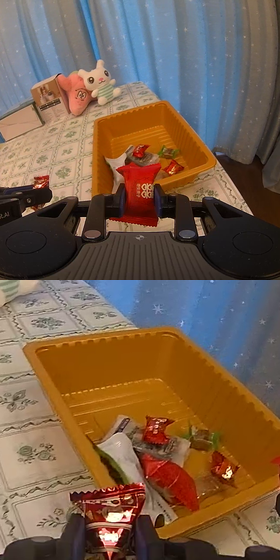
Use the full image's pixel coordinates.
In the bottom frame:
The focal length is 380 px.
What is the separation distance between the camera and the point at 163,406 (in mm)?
470

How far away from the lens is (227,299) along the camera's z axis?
3.542 ft

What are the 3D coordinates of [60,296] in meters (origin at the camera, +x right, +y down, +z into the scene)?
(-0.145, -0.233, 0.667)

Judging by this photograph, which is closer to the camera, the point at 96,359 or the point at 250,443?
the point at 250,443

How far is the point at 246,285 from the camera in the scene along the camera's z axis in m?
1.054

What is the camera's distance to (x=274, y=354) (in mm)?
1184

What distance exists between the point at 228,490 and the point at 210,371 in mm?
149

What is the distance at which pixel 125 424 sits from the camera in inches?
15.55

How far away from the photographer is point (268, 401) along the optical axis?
1.279m

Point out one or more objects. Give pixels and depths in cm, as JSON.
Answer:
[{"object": "orange tray", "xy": [67, 376], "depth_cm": 44.0}, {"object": "dark red foil candy", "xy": [112, 542], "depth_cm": 14.2}]

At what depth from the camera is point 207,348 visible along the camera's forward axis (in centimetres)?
120.3

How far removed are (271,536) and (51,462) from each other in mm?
234

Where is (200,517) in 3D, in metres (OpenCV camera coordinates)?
(0.046, 0.073, 0.273)

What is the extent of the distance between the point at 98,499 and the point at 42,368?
0.250 m

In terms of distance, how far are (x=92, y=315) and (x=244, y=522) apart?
0.423m

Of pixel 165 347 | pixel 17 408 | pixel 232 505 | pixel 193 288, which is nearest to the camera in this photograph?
pixel 232 505

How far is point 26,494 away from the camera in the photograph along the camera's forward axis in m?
0.331

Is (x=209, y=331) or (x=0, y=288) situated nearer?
(x=0, y=288)
